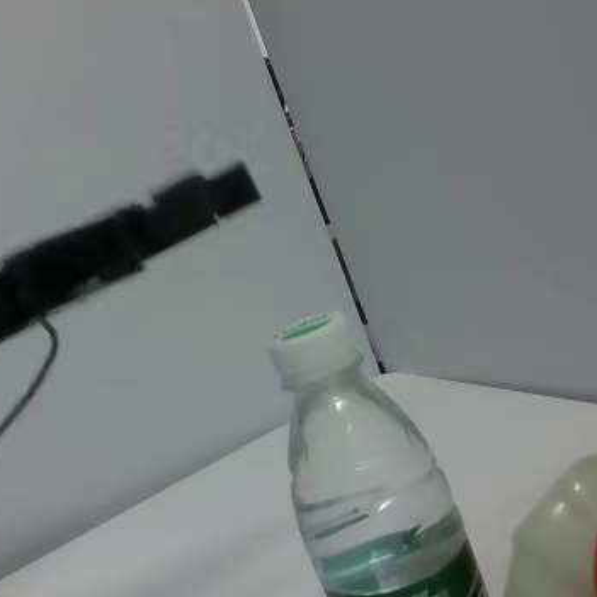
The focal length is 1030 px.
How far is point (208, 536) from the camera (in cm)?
70.0
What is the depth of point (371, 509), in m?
0.38
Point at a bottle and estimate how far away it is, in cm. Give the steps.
Position in the image: (376, 512)
Edge pixels: (299, 529), (444, 478)
Span in pixels = sqrt((444 - 299)**2 + (529 - 478)**2) = 154 px
Real span ~ 5.8 cm
Depth = focal length * real span / span in pixels = 1030 * 5.8 / 154 = 38.8 cm
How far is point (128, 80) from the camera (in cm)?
81.7
